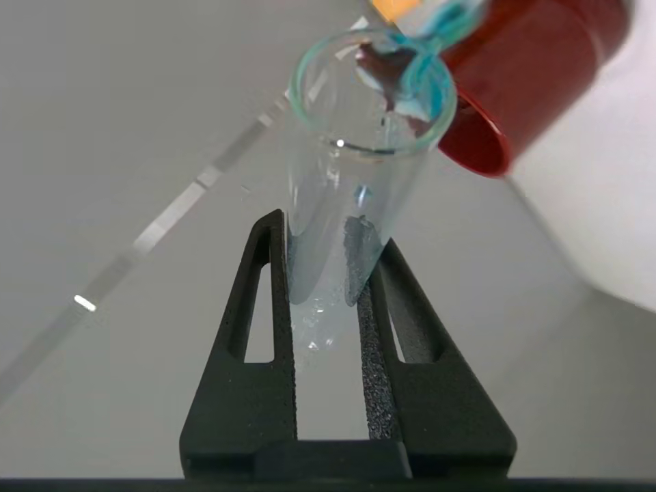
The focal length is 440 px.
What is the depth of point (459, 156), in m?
0.280
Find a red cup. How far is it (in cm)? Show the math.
Pixel: (526, 63)
Endpoints: (481, 25), (569, 106)
Span in pixels = sqrt((569 - 481)^2 + (106 - 25)^2) = 120 px
Actual span: about 6.2 cm
Distance from the camera = focal length * actual span / span in pixels = 440 * 6.2 / 120 = 22.7 cm
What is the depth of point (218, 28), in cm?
38.0
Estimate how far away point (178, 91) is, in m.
0.388
